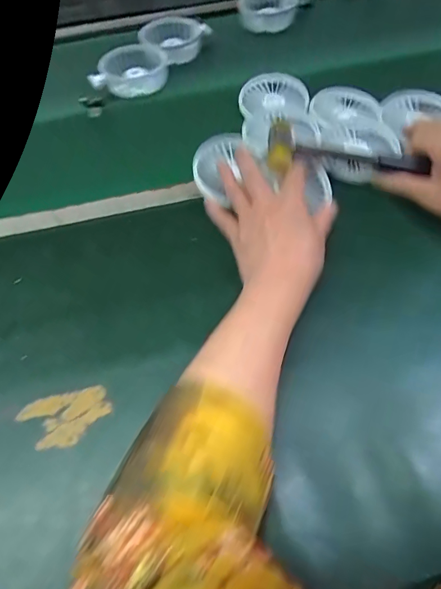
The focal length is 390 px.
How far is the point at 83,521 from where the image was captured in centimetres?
26.4

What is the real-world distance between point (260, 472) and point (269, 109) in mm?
413

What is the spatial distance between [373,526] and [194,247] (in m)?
0.259

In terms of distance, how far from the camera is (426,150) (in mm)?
367

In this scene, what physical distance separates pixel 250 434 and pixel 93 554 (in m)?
0.102

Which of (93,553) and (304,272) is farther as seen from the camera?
(304,272)

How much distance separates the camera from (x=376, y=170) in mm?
381

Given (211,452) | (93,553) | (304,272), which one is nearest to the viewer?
(93,553)

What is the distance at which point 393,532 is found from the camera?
0.816ft

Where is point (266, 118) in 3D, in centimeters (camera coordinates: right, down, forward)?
(5.4, -20.4, 44.7)

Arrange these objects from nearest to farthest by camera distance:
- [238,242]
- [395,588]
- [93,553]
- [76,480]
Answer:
[93,553] < [395,588] < [76,480] < [238,242]

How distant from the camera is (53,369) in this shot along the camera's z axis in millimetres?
317

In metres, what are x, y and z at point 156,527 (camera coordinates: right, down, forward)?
(-0.030, 0.107, 0.177)

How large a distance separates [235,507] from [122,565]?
6.0cm

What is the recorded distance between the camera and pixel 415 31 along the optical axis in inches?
23.60

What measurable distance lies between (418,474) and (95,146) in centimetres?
54.4

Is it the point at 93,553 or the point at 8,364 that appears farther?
the point at 8,364

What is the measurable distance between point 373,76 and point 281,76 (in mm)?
340

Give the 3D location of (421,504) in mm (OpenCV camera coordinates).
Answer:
(133, 139, 255)

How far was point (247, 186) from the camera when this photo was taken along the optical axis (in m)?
0.357

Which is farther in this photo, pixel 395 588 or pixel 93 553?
pixel 395 588

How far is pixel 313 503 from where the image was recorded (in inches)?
10.33

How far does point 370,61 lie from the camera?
2.239ft
